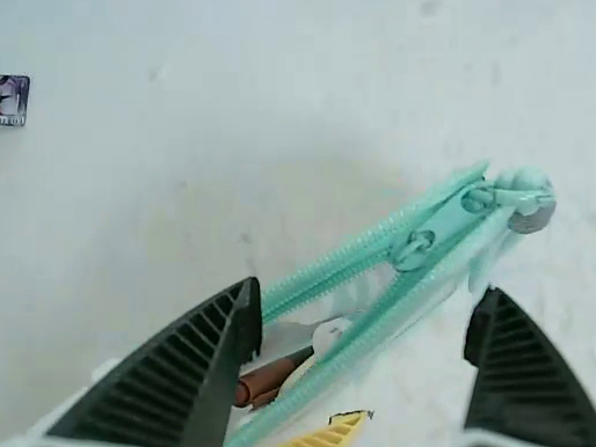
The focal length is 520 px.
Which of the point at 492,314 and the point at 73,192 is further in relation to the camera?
the point at 73,192

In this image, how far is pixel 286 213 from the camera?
366 millimetres

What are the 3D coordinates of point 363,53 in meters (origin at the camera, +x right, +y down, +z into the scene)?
(0.048, -0.124, 0.381)

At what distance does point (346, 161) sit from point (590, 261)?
0.162m

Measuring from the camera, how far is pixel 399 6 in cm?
38.2

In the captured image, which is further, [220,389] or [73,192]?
[73,192]

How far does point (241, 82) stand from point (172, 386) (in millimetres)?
339

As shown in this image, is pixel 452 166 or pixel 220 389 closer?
pixel 220 389

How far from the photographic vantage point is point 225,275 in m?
0.367

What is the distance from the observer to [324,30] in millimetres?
394

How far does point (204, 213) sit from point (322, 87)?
12.7cm

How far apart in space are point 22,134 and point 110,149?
0.333 feet

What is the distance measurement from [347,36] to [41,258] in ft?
0.967

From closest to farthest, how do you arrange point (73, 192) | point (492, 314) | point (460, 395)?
point (492, 314), point (460, 395), point (73, 192)

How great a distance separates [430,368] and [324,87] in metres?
0.208

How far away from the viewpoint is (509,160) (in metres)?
0.336

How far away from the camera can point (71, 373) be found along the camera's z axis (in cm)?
38.5

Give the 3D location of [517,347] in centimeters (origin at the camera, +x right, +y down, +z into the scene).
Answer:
(4.3, 2.5, 10.5)

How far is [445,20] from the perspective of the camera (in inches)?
14.58

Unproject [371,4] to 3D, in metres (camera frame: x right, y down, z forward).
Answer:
(0.054, -0.163, 0.389)

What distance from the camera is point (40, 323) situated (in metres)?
0.401

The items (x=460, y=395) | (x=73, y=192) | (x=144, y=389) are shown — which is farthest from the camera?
(x=73, y=192)

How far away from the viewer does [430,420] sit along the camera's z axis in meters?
0.310
